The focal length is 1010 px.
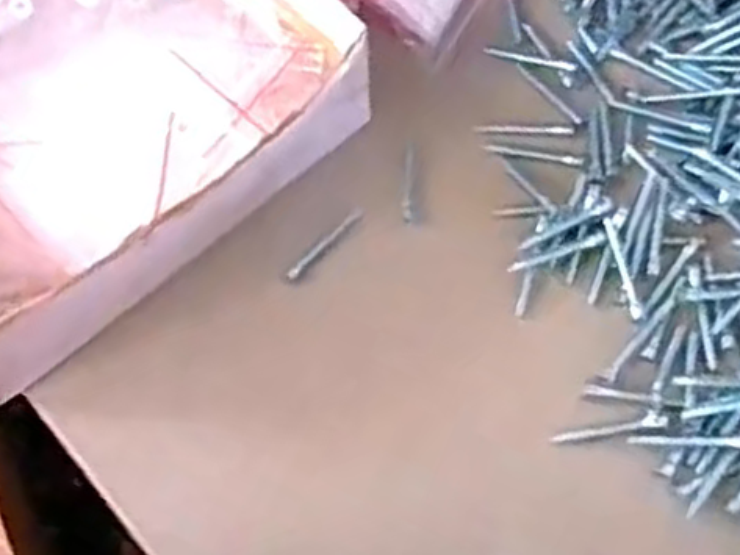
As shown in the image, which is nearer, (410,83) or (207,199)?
(207,199)

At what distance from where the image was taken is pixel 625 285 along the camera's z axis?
45.3 cm

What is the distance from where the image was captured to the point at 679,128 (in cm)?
49.8

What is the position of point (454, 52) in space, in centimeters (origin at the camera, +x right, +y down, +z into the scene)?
(4.4, -11.7, 52.5)

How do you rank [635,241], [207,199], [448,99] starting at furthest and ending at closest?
[448,99]
[635,241]
[207,199]

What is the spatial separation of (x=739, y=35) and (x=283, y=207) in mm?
246

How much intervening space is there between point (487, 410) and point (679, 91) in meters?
0.196

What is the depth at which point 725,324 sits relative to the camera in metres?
0.448

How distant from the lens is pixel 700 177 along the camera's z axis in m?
0.475

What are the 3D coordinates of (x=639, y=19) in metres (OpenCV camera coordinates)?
(0.141, -0.136, 0.534)

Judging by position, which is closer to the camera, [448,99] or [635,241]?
[635,241]

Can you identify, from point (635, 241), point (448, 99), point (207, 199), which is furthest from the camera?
point (448, 99)

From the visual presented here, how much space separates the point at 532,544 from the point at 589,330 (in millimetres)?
97

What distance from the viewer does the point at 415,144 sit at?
0.494 meters

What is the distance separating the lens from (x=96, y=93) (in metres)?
0.477

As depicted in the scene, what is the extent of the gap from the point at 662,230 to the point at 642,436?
100 millimetres

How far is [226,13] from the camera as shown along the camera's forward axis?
1.671 feet

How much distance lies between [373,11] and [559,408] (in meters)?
0.224

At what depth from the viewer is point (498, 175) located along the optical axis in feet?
1.598

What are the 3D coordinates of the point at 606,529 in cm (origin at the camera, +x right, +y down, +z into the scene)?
(9.4, 10.0, 41.2)

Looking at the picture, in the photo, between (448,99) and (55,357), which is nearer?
(55,357)

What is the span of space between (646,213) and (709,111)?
0.241ft

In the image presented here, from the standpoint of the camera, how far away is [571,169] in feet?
1.598
